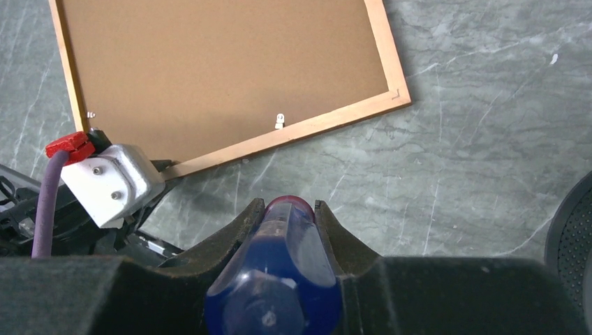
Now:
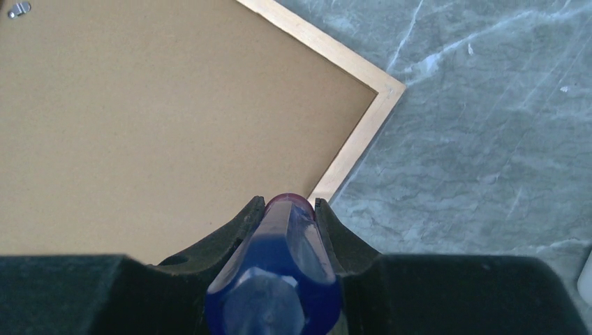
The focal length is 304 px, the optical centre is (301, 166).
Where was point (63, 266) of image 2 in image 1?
on the gripper
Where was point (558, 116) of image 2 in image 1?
out of view
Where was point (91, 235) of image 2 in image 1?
[179, 62]
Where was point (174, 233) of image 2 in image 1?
[235, 50]
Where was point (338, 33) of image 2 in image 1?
out of view
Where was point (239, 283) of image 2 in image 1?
on the gripper
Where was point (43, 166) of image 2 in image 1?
[155, 13]
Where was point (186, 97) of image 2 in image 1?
out of view
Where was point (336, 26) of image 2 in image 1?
out of view
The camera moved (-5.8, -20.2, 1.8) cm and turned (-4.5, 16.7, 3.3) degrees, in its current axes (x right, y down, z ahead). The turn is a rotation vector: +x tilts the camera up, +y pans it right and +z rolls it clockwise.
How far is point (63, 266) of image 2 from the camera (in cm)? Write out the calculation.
Match in image 1: it moves with the camera, so can't triangulate
Depth by eye: about 3.3 cm
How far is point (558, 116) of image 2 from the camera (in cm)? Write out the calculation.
Match in image 1: out of view, so can't triangulate
Depth by eye: about 23.2 cm
